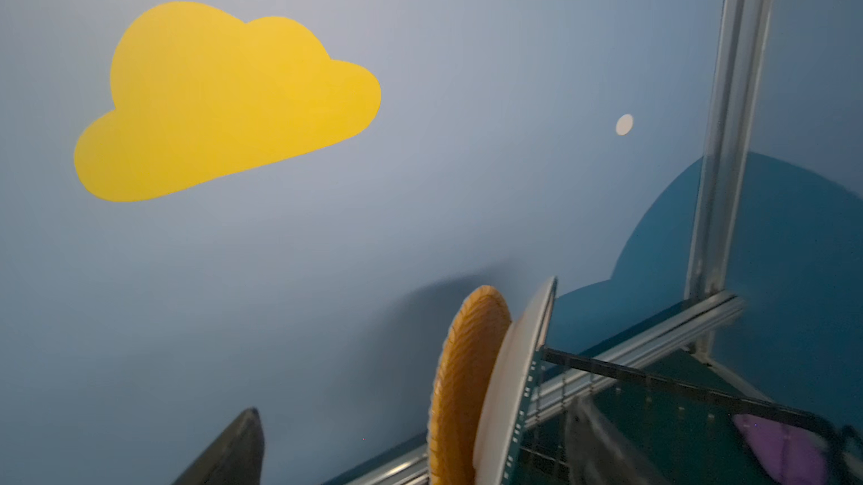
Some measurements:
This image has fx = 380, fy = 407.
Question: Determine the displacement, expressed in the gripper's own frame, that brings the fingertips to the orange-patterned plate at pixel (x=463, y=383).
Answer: Right 0.042 meters; down 0.153 meters; forward 0.136 meters

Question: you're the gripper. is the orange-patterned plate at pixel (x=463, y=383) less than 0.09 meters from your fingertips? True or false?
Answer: False

